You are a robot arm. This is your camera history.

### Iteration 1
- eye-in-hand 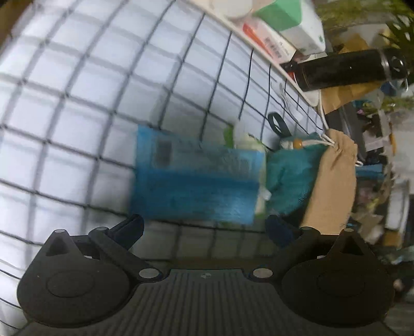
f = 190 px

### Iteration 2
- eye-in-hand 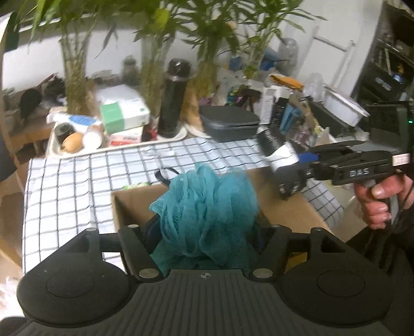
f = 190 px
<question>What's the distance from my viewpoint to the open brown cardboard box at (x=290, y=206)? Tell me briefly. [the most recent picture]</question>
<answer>The open brown cardboard box at (x=290, y=206) sits about 0.29 metres away.</answer>
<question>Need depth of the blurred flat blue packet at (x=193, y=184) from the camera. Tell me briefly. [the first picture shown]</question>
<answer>It's 0.17 metres away.</answer>
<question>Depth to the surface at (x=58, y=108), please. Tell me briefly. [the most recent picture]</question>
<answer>I'd say 0.53 metres.</answer>
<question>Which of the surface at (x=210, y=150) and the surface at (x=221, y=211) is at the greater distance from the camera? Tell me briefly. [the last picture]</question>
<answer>The surface at (x=210, y=150) is deeper.</answer>
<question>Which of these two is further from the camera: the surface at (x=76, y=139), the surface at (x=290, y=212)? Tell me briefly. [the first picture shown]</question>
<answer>It would be the surface at (x=290, y=212).</answer>
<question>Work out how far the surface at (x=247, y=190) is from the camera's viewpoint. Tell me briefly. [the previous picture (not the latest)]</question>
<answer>About 0.19 metres.</answer>
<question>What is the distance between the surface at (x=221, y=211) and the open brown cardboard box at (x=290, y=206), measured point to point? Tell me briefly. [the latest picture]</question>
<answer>Around 0.23 metres.</answer>
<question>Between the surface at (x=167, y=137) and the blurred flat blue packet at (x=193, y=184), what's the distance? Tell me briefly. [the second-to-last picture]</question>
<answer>Looks like 0.05 metres.</answer>
